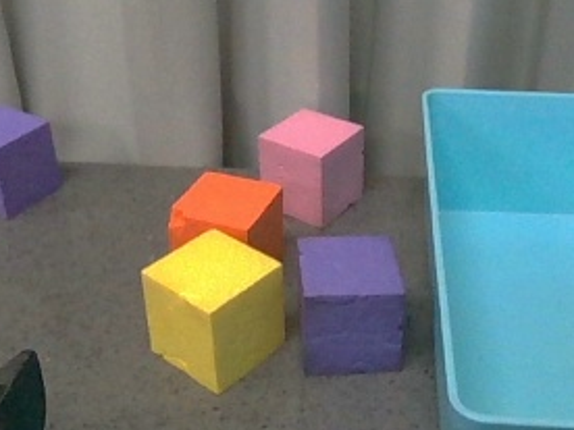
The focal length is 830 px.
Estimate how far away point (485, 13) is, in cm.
65.9
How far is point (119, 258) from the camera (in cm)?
60.1
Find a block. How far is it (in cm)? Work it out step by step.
Position in the image: (213, 298)
Endpoints: (179, 249), (253, 367)
Size in the image = √((253 - 179)² + (367 - 249)²) = 139 px
Real size ≈ 8.3 cm
Depth = focal length × real size / size in the image = 830 × 8.3 / 139 = 49.6 cm
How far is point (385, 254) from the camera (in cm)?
49.8
